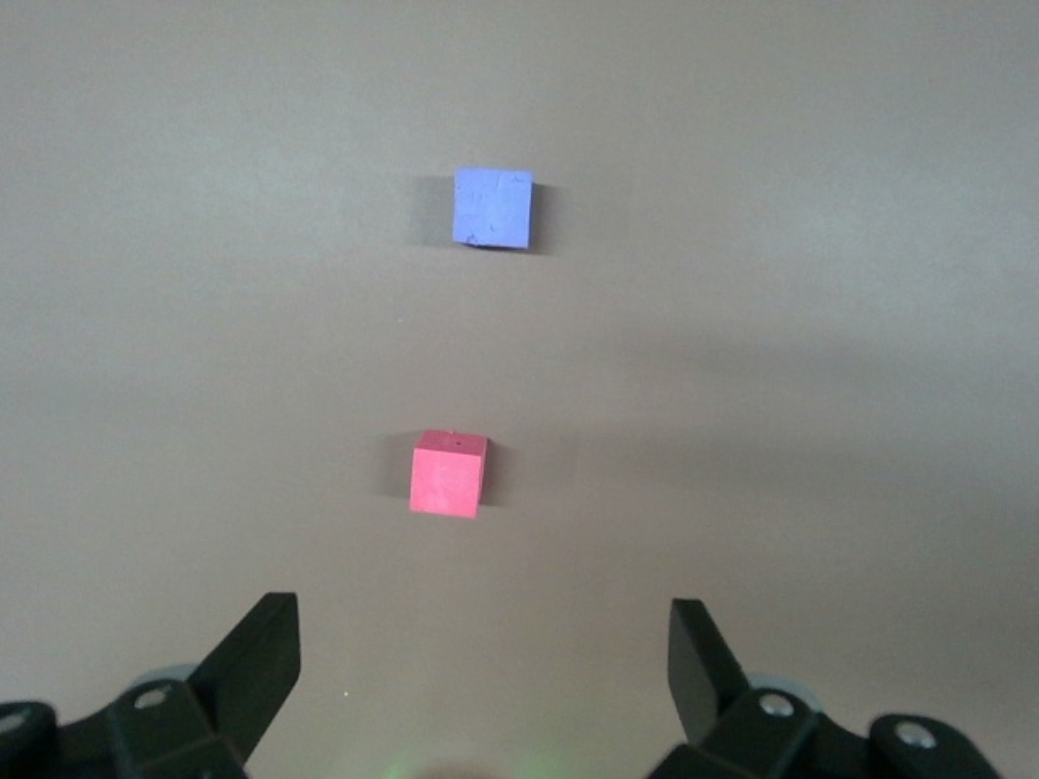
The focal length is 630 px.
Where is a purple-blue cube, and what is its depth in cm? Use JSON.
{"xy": [492, 198], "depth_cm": 50.5}
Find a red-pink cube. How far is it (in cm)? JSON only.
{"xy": [448, 458], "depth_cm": 55.2}
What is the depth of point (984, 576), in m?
0.629
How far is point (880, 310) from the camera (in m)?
0.576
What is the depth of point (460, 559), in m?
0.634
